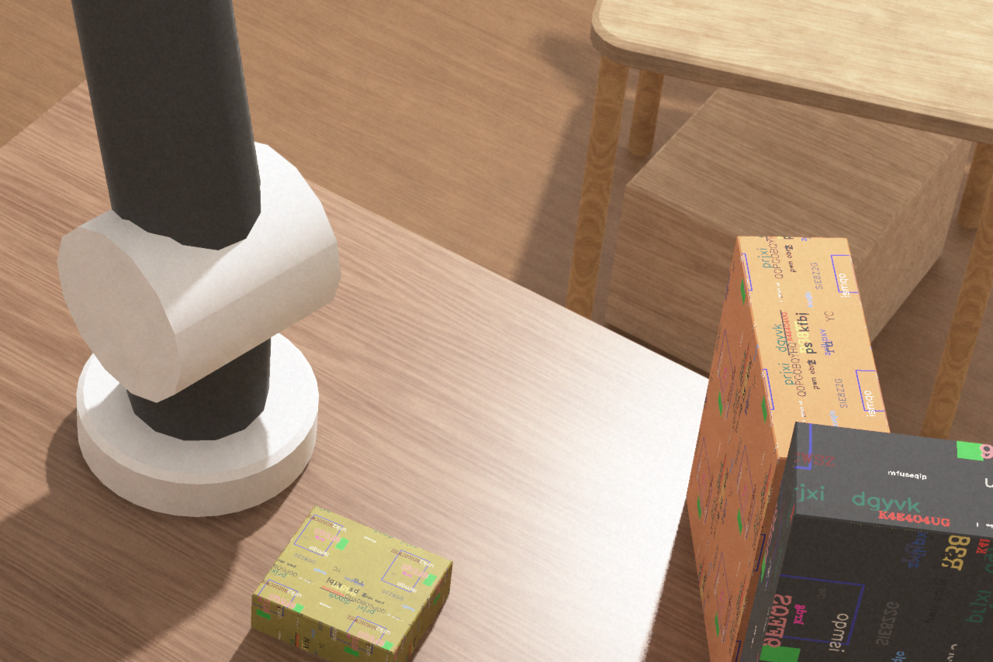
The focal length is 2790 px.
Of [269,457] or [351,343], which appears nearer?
[269,457]

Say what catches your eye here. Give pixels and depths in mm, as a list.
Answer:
- box (351, 591): 1482 mm

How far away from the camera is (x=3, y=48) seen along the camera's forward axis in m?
3.210

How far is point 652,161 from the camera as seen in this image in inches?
112.44

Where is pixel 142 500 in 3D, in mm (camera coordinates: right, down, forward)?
(-196, 94, 1541)

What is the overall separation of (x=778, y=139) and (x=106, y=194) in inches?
50.83

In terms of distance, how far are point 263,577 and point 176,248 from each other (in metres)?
0.197

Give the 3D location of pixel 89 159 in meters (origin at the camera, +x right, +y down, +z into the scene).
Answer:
(-0.255, -0.108, 1.751)

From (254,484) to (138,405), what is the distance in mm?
78

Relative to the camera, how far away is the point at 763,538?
1377mm

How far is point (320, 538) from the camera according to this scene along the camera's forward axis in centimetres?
150.7

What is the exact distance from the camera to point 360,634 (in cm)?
146.2

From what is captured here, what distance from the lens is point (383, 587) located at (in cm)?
148.6

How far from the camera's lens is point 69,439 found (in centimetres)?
158.1

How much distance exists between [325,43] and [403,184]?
0.259 m

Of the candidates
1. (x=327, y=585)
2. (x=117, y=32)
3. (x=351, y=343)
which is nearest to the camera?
(x=117, y=32)

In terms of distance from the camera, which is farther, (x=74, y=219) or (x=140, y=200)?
(x=74, y=219)

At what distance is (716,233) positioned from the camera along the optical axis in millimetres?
2800
